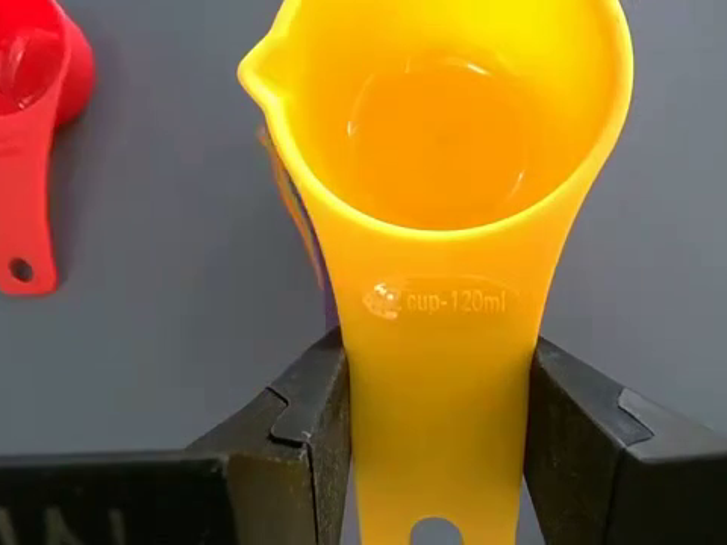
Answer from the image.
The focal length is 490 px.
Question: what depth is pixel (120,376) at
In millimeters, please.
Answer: 220 mm

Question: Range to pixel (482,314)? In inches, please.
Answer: 3.2 in

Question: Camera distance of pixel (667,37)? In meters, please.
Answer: 0.229 m

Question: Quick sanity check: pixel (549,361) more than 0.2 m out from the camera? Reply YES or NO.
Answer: NO

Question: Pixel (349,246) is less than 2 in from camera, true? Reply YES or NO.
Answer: NO

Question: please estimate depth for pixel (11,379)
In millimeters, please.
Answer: 224 mm

